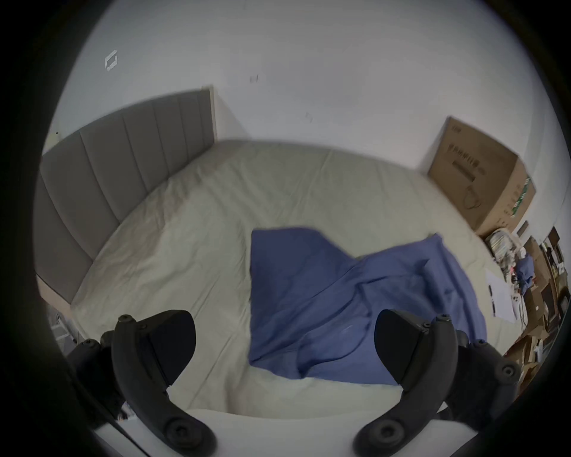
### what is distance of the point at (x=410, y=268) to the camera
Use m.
0.34

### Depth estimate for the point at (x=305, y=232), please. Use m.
0.39

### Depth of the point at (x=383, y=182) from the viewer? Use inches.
25

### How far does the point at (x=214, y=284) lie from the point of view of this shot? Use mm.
288

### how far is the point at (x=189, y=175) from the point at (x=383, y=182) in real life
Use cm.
80

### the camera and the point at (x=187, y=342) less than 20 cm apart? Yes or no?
Yes.

